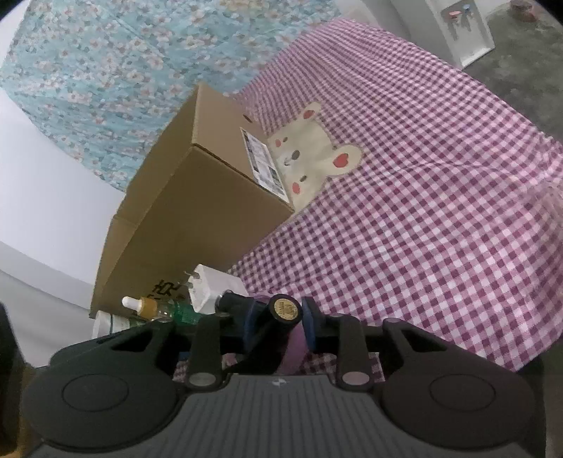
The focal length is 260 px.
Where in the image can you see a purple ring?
(293, 346)

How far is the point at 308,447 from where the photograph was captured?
0.035 m

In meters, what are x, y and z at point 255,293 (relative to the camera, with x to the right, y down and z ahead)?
(-0.021, 0.048, 0.233)

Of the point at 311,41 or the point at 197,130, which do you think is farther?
the point at 311,41

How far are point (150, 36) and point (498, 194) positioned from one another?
3.446ft

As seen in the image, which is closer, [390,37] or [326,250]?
[326,250]

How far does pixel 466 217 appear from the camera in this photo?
128 mm

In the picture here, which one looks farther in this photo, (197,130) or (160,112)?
(160,112)

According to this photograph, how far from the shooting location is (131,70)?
71.7cm

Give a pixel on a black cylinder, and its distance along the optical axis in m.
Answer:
(284, 310), 0.134 m

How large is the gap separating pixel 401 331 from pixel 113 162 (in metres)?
1.309

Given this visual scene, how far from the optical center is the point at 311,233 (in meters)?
0.214

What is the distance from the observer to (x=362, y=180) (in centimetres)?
19.6

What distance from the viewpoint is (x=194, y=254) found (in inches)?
9.72

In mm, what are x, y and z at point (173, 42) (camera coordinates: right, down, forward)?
(-376, -702, 679)

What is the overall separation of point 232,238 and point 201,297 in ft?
0.207

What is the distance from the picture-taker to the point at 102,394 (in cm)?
4.1

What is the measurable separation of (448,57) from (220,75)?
0.863m

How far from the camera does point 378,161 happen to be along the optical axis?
19.2 cm
